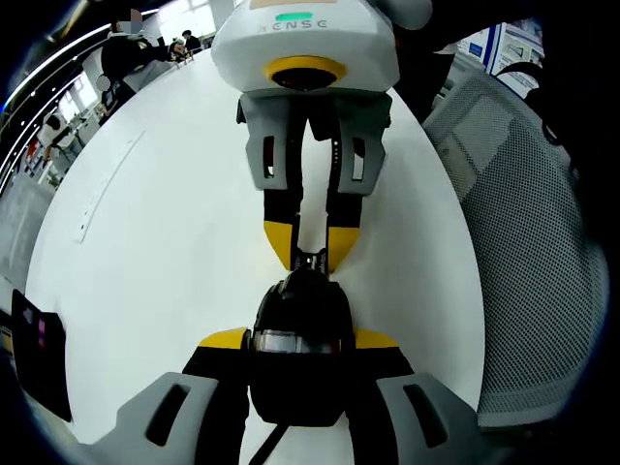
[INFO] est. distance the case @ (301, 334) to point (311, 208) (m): 0.151
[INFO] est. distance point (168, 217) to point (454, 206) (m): 0.346
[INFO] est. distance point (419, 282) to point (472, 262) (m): 0.077
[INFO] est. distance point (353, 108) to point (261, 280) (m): 0.152
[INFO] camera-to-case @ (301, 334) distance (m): 0.067
